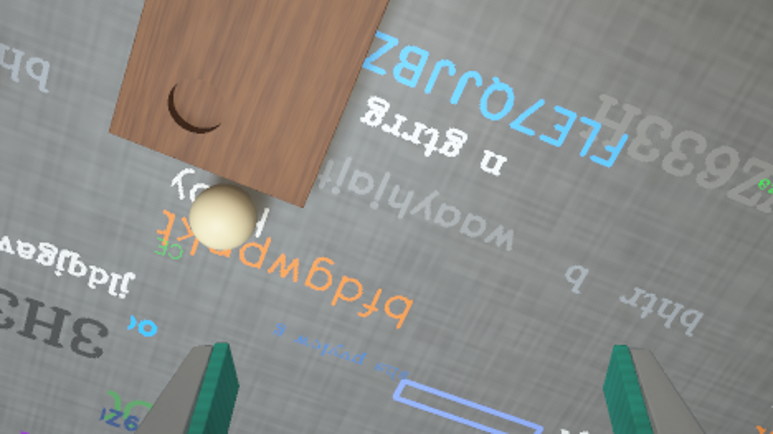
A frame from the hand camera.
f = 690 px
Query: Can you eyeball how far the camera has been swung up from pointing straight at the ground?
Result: 28 deg
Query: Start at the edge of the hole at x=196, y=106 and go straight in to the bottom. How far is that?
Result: 7 millimetres
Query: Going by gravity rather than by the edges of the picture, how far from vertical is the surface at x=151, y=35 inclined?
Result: 90 deg
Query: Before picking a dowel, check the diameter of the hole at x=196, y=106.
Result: 25 millimetres
